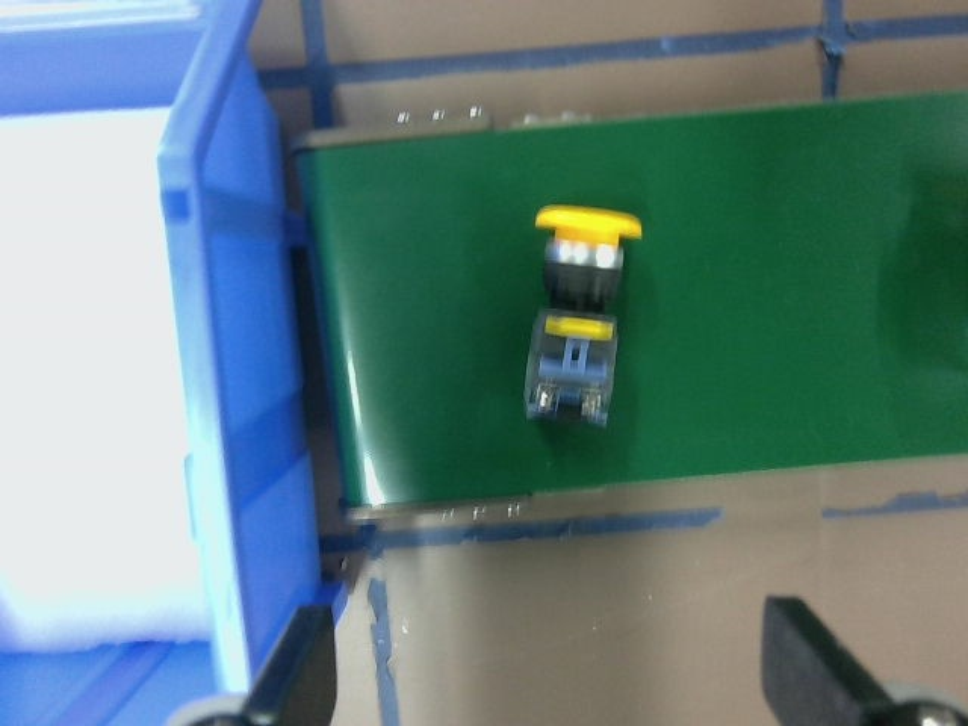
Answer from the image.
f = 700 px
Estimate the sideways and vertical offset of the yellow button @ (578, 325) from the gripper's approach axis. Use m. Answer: right 0.024; up 0.059
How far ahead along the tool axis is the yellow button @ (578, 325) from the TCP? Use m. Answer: 0.135
